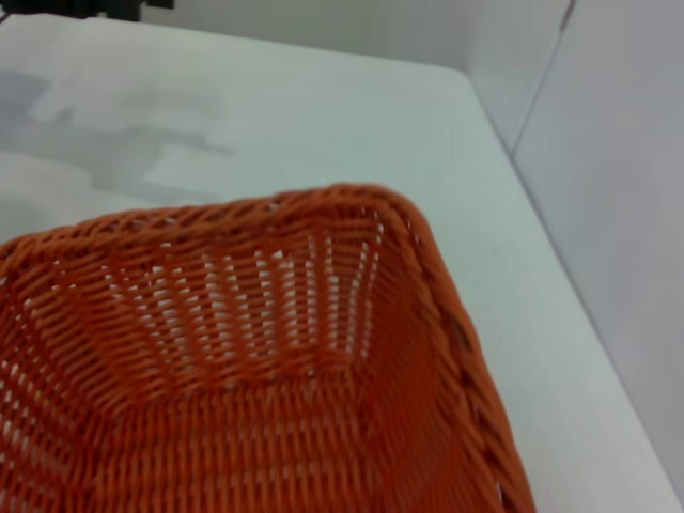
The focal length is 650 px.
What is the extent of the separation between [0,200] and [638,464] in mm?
436

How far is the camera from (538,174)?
0.52 meters

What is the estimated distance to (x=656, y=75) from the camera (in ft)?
1.24

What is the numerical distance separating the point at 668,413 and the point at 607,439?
36 mm

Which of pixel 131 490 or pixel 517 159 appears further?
pixel 517 159

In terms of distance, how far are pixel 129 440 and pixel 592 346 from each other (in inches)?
11.17

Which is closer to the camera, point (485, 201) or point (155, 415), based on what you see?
point (155, 415)

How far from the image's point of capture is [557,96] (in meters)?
0.50

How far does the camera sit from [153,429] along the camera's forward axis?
0.33m

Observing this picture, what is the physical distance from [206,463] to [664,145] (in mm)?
300

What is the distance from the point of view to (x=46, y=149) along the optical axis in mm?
502

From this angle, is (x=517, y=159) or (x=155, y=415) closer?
(x=155, y=415)

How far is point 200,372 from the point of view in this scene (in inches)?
13.34

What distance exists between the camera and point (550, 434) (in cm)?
36.3

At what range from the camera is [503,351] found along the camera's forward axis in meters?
0.40

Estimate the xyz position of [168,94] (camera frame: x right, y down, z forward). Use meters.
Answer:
(-0.163, -0.147, 0.586)

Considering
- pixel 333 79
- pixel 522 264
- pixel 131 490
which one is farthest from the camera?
pixel 333 79

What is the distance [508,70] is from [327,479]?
43.1cm

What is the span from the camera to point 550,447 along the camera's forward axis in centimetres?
35.6

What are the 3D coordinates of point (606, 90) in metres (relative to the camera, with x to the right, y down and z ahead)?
(0.170, -0.111, 0.431)

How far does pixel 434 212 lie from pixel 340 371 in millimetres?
187

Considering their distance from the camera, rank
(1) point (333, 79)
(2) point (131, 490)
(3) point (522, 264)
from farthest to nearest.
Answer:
(1) point (333, 79)
(3) point (522, 264)
(2) point (131, 490)

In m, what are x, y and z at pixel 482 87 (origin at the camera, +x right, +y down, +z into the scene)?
(0.136, -0.175, 0.666)
